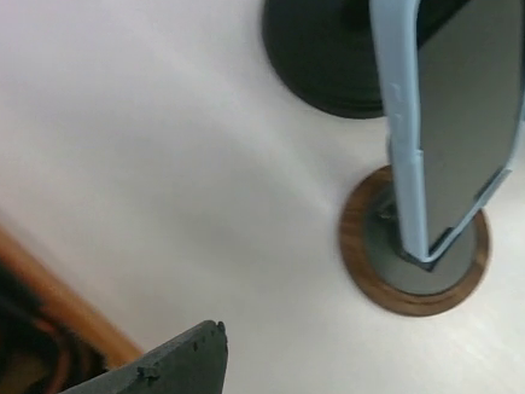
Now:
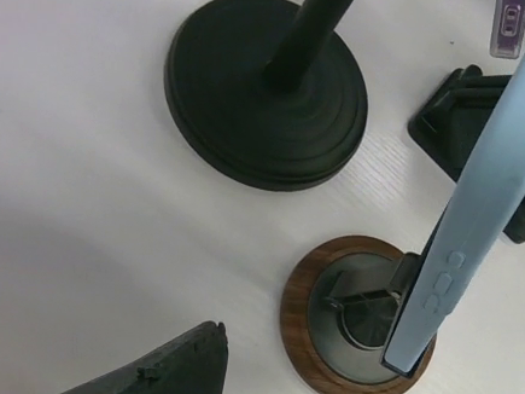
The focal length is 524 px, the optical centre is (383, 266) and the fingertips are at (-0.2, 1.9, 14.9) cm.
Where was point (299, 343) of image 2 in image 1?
[353, 249]
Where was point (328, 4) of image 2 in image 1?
out of view
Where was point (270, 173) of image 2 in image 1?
[343, 99]
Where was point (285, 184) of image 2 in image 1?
[353, 110]
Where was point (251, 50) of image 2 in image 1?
out of view
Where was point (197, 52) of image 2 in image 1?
out of view
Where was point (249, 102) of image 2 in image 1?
[326, 37]
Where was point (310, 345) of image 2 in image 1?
[361, 251]
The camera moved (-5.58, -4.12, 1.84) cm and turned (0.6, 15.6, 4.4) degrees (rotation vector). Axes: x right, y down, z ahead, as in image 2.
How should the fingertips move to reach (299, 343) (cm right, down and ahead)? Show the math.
In image 1: (353, 249)
Lens distortion: small
Without the rotation = (353, 249) rotated by (-0.6, -15.6, -4.4) degrees = (203, 262)
Parallax in x = 203 - 299 = -96 px
Pixels from centre = 203 - 383 = -180 px
Depth = (focal length * move right - pixels from centre * move ahead) / parallax = (524 * (-5.58) - (-180) * 1.84) / (-96) = (-2923.92 - (-331.2)) / (-96) = -2592.72 / (-96) = 27.0 cm
Right of the camera = (x - centre x) * depth / focal length = (299 - 383) * 27.0 / 524 = -4.3 cm
Down from the camera = (y - centre y) * depth / focal length = (343 - 266) * 27.0 / 524 = 4.0 cm
From the fingertips = (right, down, depth) - fingertips = (-4.3, 4.0, 27.0) - (-0.2, 1.9, 14.9) = (-4.1, 2.1, 12.1) cm
Between the fingers? no
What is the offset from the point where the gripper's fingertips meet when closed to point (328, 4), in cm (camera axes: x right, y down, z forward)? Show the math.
In image 1: out of view, so can't triangulate
Depth ≈ 22.0 cm
Right of the camera = (x - centre x) * depth / focal length = (328 - 383) * 22.0 / 524 = -2.3 cm
Down from the camera = (y - centre y) * depth / focal length = (4 - 266) * 22.0 / 524 = -11.0 cm
From the fingertips = (right, down, depth) - fingertips = (-2.3, -11.0, 22.0) - (-0.2, 1.9, 14.9) = (-2.1, -12.9, 7.1) cm
Between the fingers? no
